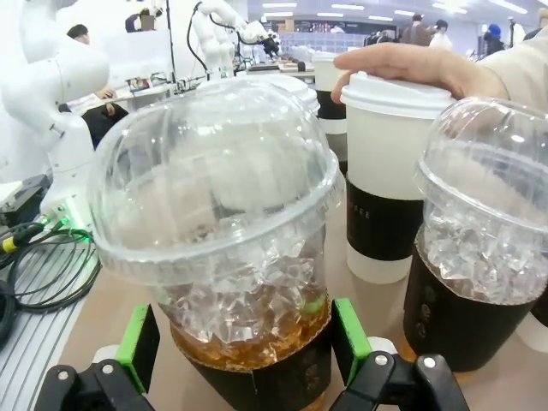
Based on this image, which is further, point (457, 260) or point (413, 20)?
point (413, 20)

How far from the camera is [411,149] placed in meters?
0.188

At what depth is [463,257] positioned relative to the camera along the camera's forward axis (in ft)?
0.343

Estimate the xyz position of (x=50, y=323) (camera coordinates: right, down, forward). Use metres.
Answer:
(-0.365, 0.178, 0.389)

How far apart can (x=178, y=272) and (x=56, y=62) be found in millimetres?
635

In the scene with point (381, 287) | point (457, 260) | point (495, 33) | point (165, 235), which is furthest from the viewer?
point (495, 33)

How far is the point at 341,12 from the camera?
445.0 cm

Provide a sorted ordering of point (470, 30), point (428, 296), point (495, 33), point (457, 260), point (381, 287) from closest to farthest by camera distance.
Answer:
point (457, 260), point (428, 296), point (381, 287), point (495, 33), point (470, 30)

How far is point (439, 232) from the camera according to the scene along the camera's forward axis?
0.115m

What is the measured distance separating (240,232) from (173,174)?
2.2 cm

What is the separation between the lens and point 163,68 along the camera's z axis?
2.077m

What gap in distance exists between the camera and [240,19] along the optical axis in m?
1.981

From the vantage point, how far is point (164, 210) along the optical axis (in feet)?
0.248

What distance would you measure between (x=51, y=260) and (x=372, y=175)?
0.632 meters

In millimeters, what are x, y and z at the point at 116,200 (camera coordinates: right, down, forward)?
(-43, -4, 77)

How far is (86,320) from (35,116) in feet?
1.534

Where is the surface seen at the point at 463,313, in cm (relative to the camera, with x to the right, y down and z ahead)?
(8.2, 4.4, 11.3)

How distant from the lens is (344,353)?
103 millimetres

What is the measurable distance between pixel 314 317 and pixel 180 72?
2.523 metres

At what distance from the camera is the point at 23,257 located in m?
0.500

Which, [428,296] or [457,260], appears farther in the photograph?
[428,296]

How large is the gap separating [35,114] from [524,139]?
685 mm

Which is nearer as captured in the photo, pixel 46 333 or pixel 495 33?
pixel 46 333
